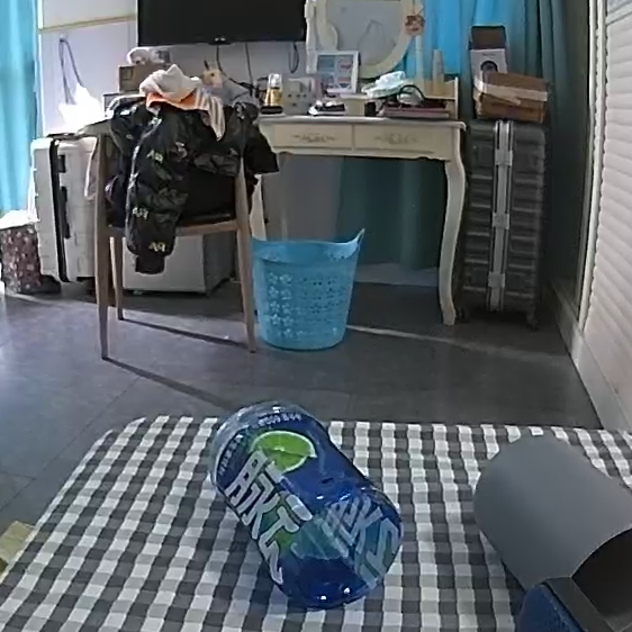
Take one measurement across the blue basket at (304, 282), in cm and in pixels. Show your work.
True size ~ 30.1 cm
Edge pixels: (254, 296), (351, 290)
Size in the image = sqrt((351 - 254)**2 + (296 - 290)**2) = 97 px
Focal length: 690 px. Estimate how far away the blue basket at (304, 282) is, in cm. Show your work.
Distance from the camera = focal length * true size / size in the image = 690 * 30.1 / 97 = 214.1 cm
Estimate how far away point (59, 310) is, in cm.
261.9
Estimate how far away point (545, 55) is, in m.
2.225
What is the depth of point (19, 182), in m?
3.235
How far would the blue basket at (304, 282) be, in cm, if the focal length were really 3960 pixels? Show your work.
Distance from the camera = focal length * true size / size in the image = 3960 * 30.1 / 97 = 1228.8 cm
